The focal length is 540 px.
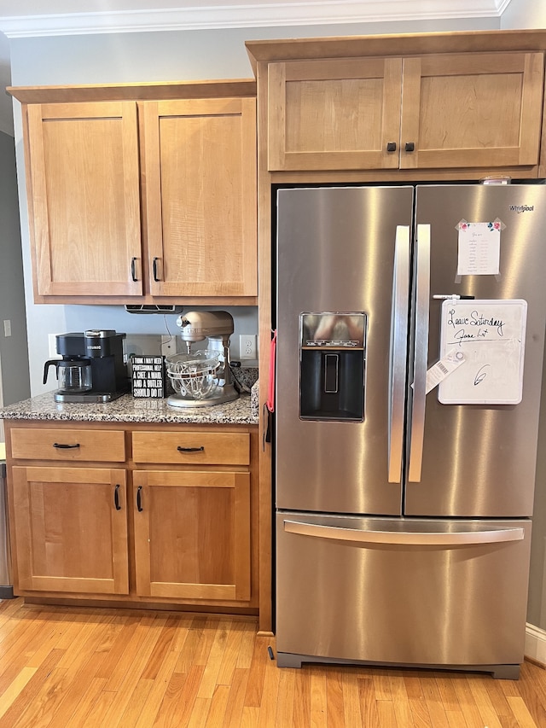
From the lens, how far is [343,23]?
99.3 inches

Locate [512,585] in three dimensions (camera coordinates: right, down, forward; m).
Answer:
(0.87, 0.80, 1.94)

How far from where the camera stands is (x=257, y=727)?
69.7 inches

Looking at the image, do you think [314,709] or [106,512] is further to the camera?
[106,512]

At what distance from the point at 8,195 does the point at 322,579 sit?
353 cm

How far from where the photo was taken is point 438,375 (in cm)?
184

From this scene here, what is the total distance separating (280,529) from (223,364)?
0.82 m

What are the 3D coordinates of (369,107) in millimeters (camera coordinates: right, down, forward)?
(343, -907, 1899)

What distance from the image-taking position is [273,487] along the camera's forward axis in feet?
7.01

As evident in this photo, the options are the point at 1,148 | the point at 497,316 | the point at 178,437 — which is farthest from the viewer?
the point at 1,148

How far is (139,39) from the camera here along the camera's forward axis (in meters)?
2.63

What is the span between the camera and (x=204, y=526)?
226 centimetres

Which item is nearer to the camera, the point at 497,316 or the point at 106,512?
the point at 497,316

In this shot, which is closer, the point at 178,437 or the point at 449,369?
the point at 449,369

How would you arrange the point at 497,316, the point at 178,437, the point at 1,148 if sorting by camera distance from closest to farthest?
the point at 497,316, the point at 178,437, the point at 1,148

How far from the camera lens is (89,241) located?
2.47 metres

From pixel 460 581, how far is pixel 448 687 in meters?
0.40

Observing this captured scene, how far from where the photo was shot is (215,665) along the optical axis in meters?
2.07

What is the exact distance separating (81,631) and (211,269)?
65.5 inches

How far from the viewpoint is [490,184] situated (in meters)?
1.81

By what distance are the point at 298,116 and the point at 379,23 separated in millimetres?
1018

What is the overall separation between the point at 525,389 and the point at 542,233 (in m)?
0.53

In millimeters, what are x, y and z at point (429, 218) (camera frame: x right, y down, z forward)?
(526, -490, 1802)
